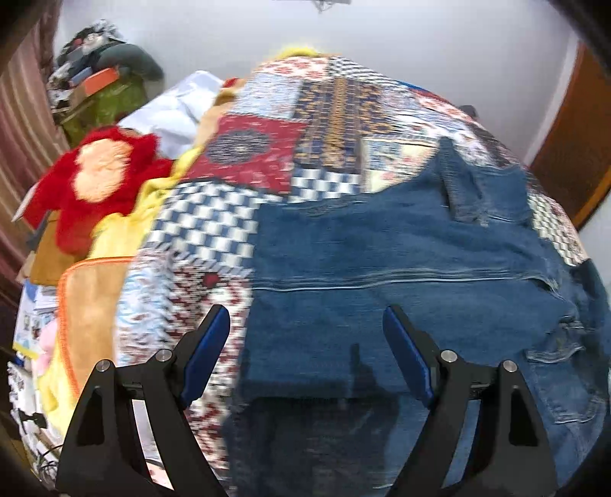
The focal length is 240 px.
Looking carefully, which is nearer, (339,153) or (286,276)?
(286,276)

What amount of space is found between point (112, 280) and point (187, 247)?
0.090 meters

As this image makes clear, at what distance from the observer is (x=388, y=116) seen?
36.7 centimetres

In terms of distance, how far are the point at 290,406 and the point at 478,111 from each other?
1975 millimetres

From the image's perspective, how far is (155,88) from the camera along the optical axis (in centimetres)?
104.3

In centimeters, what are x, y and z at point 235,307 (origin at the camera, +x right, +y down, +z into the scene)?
(-7.2, 6.2, 22.4)

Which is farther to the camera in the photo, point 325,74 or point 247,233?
point 325,74

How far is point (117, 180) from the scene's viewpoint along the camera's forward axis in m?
0.295

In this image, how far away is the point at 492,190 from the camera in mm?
236

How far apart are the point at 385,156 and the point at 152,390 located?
0.335 metres

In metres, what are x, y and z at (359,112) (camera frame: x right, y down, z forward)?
(0.105, -0.263, 0.404)

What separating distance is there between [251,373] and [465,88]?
1846 millimetres

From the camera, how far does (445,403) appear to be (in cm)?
4.8

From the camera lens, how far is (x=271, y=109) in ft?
1.306

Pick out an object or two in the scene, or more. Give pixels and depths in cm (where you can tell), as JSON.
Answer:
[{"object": "wooden door", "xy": [572, 153]}, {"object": "red plush toy", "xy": [99, 180]}, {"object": "patchwork quilt", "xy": [267, 153], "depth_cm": 31.4}, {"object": "blue denim jacket", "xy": [400, 249], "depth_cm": 21.5}]

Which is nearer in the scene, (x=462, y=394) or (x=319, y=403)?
(x=462, y=394)

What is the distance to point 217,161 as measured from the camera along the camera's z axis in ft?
0.990

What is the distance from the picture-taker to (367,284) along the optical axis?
20.2 centimetres
